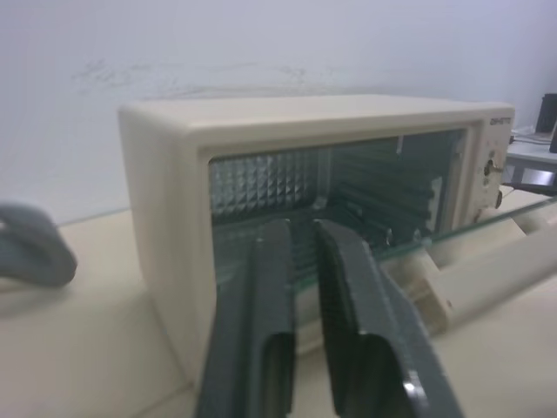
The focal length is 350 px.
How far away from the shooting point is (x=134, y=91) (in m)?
0.513

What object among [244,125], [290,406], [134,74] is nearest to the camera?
[290,406]

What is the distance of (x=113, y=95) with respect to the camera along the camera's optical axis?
0.498 meters

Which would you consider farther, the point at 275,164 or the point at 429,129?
the point at 275,164

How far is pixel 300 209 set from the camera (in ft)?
1.557

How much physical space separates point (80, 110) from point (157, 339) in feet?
1.190

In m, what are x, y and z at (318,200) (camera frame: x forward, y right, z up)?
(0.483, 0.056, 0.013)

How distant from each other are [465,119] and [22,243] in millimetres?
413

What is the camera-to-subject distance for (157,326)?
0.304 meters

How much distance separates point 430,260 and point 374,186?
0.733 feet

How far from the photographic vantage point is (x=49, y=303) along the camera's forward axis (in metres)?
0.336

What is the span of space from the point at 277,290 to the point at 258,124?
0.409 feet

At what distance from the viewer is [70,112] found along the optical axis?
0.474 m

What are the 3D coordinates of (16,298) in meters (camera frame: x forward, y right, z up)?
(0.344, -0.266, -0.090)

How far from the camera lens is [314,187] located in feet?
1.558

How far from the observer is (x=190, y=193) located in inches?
6.74

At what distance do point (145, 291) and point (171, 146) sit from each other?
0.775 ft

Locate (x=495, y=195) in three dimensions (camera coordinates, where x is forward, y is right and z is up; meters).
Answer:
(0.328, 0.210, 0.014)

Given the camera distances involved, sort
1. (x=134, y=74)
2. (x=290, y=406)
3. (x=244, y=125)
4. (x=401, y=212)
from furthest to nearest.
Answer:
(x=134, y=74) > (x=401, y=212) > (x=244, y=125) > (x=290, y=406)

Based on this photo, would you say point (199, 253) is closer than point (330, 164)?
Yes

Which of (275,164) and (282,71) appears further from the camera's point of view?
(282,71)

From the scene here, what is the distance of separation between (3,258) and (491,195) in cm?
47.7

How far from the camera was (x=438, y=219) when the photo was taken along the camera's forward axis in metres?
0.331
